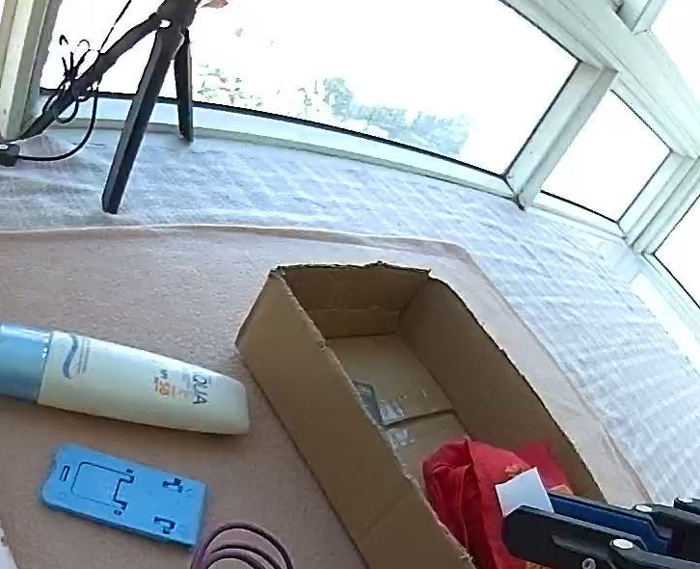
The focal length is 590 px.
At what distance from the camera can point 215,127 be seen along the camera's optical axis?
63.6cm

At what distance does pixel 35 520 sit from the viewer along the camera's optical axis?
218mm

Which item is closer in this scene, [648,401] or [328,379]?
[328,379]

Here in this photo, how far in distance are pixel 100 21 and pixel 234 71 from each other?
7.72 inches

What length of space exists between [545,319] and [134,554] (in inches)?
23.78

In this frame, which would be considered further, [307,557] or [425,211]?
[425,211]

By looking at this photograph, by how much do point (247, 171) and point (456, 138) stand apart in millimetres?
477

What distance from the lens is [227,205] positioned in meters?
0.528

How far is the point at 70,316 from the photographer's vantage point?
0.326 meters

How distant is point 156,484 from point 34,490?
5.9cm

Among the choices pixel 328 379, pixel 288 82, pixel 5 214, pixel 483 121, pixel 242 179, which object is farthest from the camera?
pixel 483 121

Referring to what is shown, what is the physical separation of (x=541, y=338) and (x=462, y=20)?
454 mm

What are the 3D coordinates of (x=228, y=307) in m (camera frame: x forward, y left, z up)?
(0.407, 0.084, -0.015)

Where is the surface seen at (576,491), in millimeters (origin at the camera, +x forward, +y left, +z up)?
(373, -162, -128)

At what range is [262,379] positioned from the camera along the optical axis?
35.1cm

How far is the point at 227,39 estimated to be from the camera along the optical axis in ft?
2.049

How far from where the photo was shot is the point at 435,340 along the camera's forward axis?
458 mm

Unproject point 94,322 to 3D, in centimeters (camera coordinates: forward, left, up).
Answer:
(33.3, 15.1, -1.9)

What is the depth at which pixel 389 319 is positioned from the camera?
467 mm

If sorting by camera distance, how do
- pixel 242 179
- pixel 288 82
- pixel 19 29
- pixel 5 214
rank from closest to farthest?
1. pixel 5 214
2. pixel 19 29
3. pixel 242 179
4. pixel 288 82

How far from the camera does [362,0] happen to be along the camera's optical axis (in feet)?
2.257

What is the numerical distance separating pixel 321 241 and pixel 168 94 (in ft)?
0.830

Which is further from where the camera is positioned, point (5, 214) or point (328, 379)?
point (5, 214)
